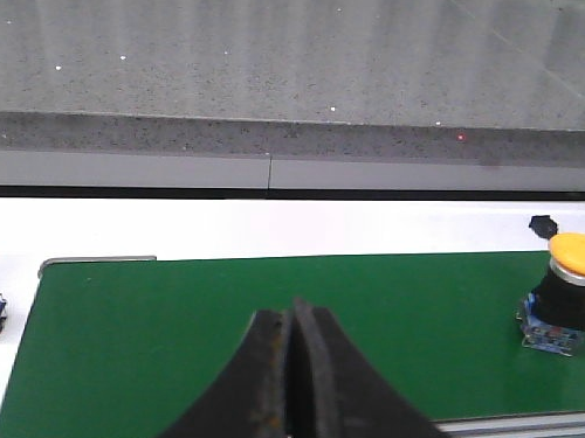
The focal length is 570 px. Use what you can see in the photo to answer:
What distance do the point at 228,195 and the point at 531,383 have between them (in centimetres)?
36.8

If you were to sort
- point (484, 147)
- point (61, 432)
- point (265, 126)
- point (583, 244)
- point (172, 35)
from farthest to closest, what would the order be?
point (172, 35)
point (484, 147)
point (265, 126)
point (583, 244)
point (61, 432)

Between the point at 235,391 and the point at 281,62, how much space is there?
0.658m

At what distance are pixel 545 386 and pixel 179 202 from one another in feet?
1.283

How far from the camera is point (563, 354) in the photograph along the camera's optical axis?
37.7cm

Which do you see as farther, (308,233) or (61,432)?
(308,233)

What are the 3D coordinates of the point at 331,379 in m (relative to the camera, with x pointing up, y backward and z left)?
(-0.024, -0.085, -0.006)

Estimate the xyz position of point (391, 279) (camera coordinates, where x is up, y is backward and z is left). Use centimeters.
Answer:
(-4.5, -42.6, -7.3)

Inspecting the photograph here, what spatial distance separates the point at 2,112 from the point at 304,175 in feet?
0.983

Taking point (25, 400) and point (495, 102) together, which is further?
point (495, 102)

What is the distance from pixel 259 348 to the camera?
0.097 metres

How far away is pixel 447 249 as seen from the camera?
57.7 centimetres

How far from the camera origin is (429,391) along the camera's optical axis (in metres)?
0.343

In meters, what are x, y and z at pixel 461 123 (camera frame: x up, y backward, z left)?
(0.100, -0.598, -0.175)

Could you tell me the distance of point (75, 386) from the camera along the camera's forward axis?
0.325m

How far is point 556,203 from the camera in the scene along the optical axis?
2.196ft

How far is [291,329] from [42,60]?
624mm

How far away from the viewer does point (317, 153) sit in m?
0.595

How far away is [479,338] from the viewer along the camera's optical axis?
38.3cm

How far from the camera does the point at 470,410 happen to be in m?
0.335

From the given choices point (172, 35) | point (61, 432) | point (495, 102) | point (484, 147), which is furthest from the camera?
point (172, 35)

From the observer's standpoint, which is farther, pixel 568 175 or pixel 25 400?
pixel 568 175

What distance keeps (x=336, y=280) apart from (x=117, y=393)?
170 millimetres
